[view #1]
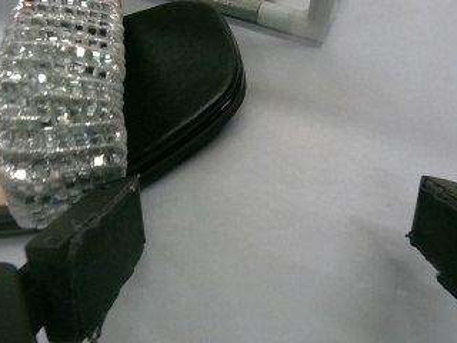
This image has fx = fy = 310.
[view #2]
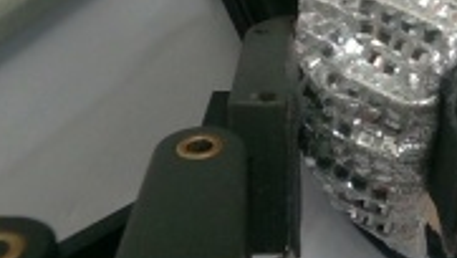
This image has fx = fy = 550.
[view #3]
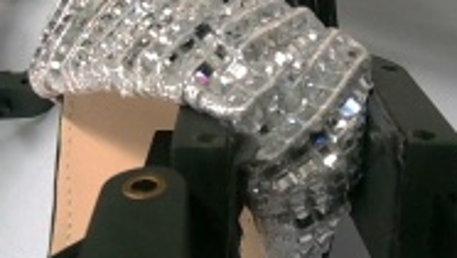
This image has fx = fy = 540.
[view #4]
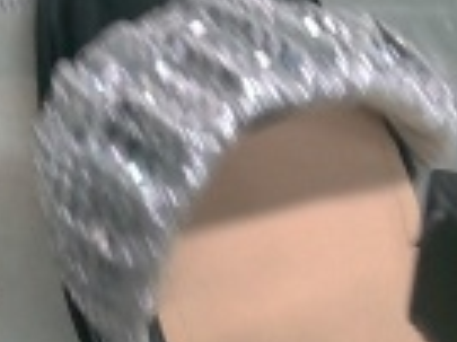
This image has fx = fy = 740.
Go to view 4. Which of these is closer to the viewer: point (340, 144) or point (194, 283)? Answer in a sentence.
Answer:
Point (194, 283) is the nearer one.
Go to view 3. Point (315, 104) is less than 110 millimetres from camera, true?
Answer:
yes
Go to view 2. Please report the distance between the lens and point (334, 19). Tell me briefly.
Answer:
93 millimetres or so.
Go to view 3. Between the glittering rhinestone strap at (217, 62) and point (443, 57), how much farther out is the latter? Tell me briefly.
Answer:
About 61 millimetres further away.
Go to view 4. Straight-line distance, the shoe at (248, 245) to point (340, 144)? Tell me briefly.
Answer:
Approximately 38 millimetres.
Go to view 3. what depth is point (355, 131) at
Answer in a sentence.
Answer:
I'd estimate 88 millimetres.
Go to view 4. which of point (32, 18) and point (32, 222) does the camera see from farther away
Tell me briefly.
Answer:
Point (32, 18), by depth.
